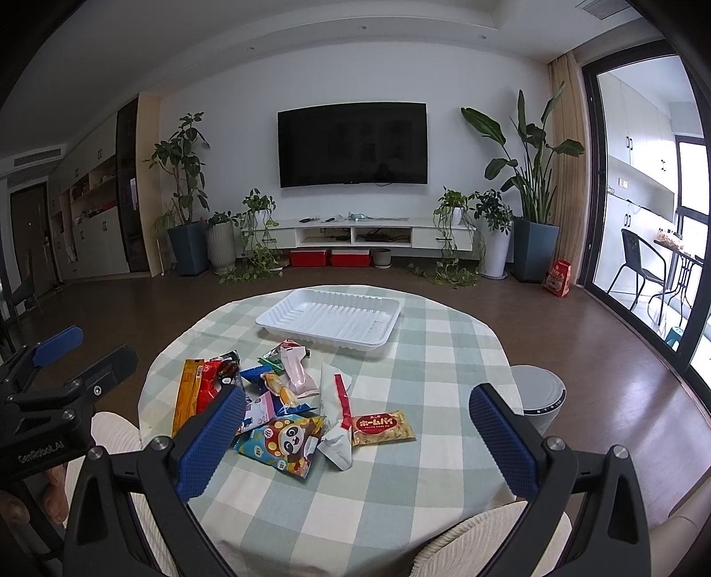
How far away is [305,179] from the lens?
222.9 centimetres

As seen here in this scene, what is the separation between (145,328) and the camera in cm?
149.9

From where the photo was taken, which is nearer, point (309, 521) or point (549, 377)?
point (309, 521)

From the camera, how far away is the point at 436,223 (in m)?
2.047

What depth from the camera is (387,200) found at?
2.279 m

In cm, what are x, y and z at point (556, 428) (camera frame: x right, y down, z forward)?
(77.0, 46.8, 76.8)

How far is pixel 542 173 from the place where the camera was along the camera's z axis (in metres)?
1.661

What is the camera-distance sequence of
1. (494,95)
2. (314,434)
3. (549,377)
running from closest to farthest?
1. (314,434)
2. (549,377)
3. (494,95)

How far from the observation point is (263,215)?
86.47 inches

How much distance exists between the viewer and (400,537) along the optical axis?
0.191 m

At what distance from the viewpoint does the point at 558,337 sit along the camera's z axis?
130.2 cm

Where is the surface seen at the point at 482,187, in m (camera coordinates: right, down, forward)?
(1.123, -1.079, 2.086)

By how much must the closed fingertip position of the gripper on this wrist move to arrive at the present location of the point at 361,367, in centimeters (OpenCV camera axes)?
(0.6, 6.2, 31.6)

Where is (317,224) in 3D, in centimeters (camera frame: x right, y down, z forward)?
(-32.9, -69.5, 217.8)

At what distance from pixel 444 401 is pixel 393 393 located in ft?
0.248

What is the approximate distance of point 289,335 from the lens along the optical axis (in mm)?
516

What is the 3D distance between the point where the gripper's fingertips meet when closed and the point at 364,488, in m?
0.198

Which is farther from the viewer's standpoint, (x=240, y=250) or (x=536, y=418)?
(x=240, y=250)

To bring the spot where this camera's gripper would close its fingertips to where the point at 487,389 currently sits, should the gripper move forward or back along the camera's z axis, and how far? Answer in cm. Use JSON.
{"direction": "back", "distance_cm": 3.5}

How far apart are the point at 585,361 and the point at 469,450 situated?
1.367m

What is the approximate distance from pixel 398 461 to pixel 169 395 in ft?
1.212

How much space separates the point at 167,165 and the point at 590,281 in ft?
14.243

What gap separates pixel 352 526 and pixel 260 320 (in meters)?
0.436

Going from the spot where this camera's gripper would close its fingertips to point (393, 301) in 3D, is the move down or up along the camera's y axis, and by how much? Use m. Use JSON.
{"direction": "up", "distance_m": 0.052}

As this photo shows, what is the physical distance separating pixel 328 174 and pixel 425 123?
0.979 meters

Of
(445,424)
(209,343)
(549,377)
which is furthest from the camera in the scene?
(549,377)

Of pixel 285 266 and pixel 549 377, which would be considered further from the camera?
pixel 285 266
